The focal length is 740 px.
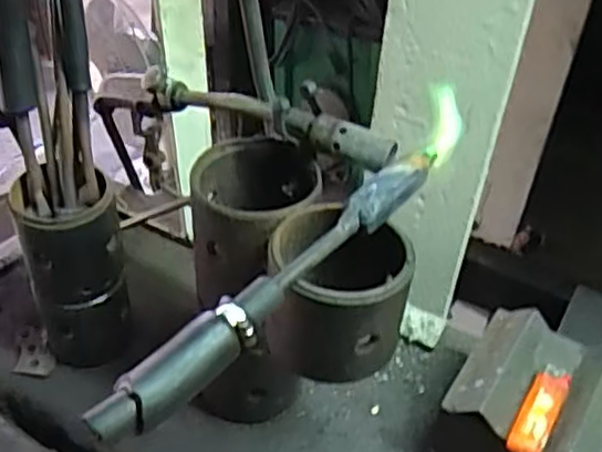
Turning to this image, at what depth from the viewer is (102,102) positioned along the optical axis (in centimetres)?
64.5

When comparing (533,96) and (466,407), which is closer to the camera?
(466,407)

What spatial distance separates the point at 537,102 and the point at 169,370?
0.753 metres

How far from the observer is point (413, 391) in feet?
2.141

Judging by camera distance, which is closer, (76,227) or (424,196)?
(76,227)

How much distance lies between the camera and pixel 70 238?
0.554m

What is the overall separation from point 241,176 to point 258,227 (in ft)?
0.268

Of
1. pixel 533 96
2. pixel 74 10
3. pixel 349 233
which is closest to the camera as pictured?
pixel 349 233

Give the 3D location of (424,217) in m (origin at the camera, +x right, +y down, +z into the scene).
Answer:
(0.133, -0.007, 0.812)

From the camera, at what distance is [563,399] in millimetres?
554

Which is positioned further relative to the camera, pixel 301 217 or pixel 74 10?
pixel 74 10

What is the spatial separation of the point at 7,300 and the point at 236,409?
0.893 ft

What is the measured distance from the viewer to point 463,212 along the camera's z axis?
780 millimetres

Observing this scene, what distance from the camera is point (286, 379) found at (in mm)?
589

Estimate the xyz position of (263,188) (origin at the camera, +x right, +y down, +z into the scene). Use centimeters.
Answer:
(-2.8, -2.6, 54.8)

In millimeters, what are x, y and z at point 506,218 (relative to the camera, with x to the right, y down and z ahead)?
(306, -8, 1130)

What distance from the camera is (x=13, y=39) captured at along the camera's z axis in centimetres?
53.1

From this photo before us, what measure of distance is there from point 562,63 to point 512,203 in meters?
0.240

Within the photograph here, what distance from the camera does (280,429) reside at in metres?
0.619

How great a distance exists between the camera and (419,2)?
691mm

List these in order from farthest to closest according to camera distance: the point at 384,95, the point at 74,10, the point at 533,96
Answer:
the point at 533,96, the point at 384,95, the point at 74,10

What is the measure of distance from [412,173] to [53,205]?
0.288m

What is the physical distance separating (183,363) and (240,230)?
13.7 centimetres
